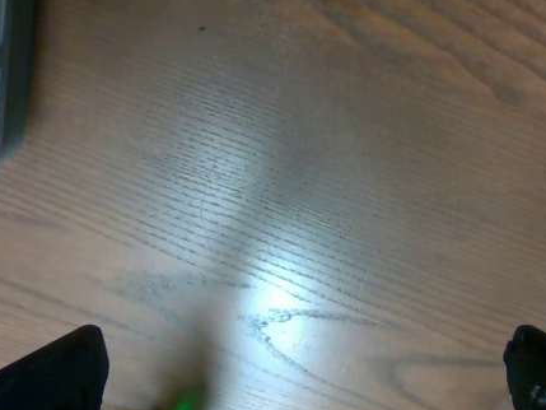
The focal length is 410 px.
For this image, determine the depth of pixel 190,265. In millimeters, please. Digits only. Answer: 308
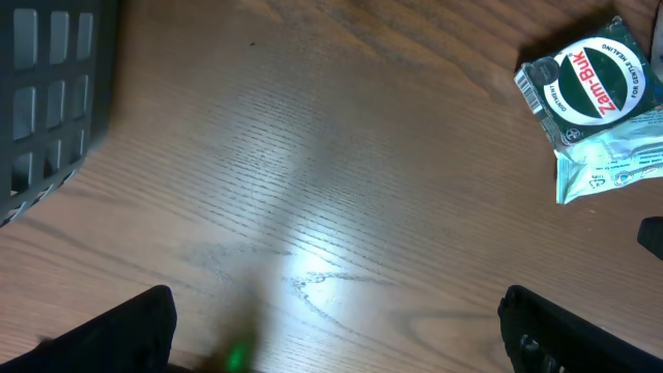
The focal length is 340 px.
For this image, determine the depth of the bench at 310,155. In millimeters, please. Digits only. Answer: 273
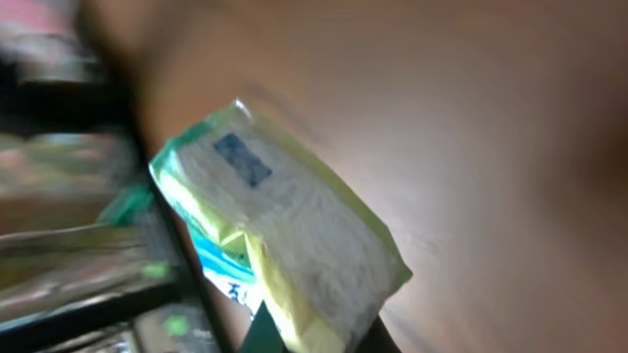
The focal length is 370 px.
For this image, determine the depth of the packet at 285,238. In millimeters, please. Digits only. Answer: 75
